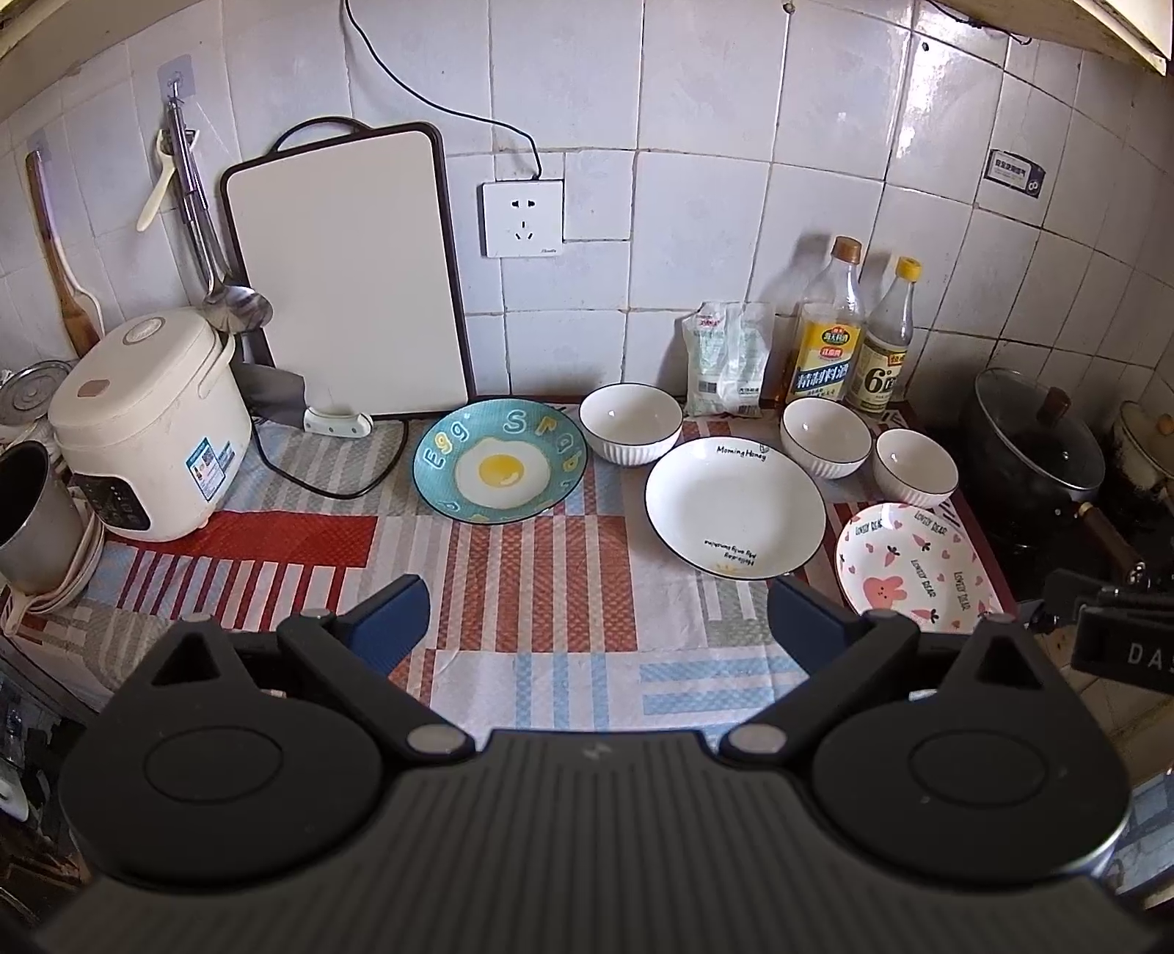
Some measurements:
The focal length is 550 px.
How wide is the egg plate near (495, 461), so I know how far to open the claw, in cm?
Approximately 19.9 cm
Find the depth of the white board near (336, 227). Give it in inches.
Approximately 20.8 in
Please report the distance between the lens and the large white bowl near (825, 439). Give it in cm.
Approximately 65.6 cm
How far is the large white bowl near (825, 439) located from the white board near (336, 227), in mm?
Approximately 642 mm
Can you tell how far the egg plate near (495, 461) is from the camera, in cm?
Approximately 64.3 cm
